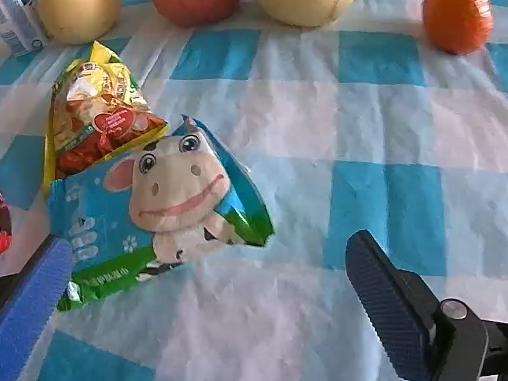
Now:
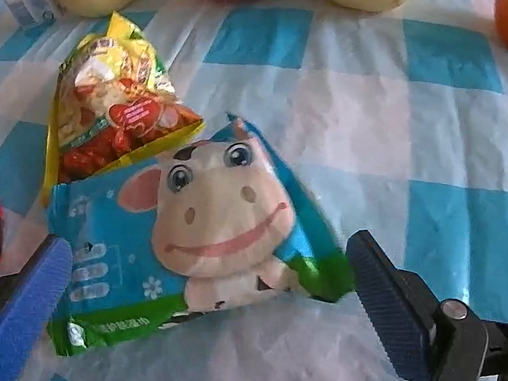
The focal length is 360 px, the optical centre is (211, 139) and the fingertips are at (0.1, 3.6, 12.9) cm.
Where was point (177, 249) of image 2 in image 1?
[146, 213]
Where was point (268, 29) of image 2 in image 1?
[222, 48]
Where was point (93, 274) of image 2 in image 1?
[86, 241]
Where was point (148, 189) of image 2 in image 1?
[125, 173]
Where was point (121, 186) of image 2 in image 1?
[105, 174]
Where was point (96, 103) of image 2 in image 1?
[83, 114]
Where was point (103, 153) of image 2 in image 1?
[90, 153]
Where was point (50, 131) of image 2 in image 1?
[47, 139]
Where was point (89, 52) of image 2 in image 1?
[77, 74]
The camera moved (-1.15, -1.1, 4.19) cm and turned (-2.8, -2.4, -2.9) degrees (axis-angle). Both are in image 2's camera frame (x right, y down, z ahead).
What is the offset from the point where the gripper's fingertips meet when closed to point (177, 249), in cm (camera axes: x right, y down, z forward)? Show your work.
In image 1: (146, 213)
Lens distortion: small
Corrected for the turn = (146, 213) rotated by (2.8, 2.4, 2.9) degrees = (159, 191)
Parallax in y = 191 - 249 = -58 px
Pixels from centre = 191 - 139 = 52 px
Depth = (focal length * move down - pixels from centre * move ahead) / parallax = (360 * (-1.1) - 52 * 4.19) / (-58) = (-396 - 217.88) / (-58) = -613.88 / (-58) = 10.6 cm
Right of the camera ≈ -1.0 cm
Down from the camera ≈ 3.4 cm
Offset = (right, down, depth) - fingertips = (-1.0, 3.4, 10.6) - (0.1, 3.6, 12.9) = (-1.1, -0.2, -2.3) cm
If I closed now, would that point be between the fingertips? yes
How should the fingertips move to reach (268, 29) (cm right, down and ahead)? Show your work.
In image 1: (222, 48)
Lens distortion: small
Corrected for the turn = (222, 48) rotated by (2.8, 2.4, 2.9) degrees = (242, 30)
Parallax in x = 242 - 268 = -26 px
Pixels from centre = 242 - 211 = 31 px
Depth = (focal length * move right - pixels from centre * move ahead) / parallax = (360 * (-1.15) - 31 * 4.19) / (-26) = (-414 - 129.89) / (-26) = -543.89 / (-26) = 20.9 cm
Right of the camera ≈ 3.4 cm
Down from the camera ≈ -6.6 cm
Offset = (right, down, depth) - fingertips = (3.4, -6.6, 20.9) - (0.1, 3.6, 12.9) = (3.3, -10.2, 8.0) cm
If I closed now, would that point be between the fingertips? no
